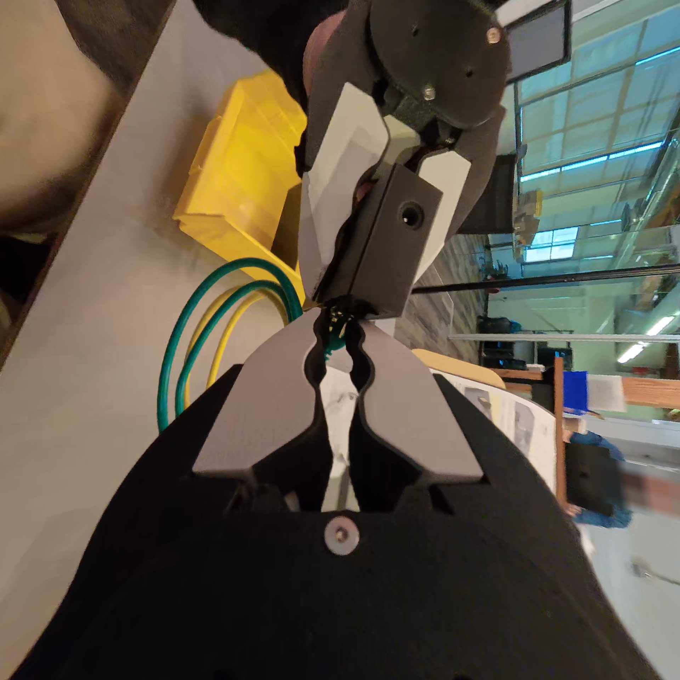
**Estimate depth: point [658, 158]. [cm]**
454.0

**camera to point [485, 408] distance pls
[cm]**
55.1

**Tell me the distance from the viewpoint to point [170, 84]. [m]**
0.340

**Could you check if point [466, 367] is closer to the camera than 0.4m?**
no

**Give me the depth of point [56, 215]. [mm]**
304

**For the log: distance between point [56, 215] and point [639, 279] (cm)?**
628.4

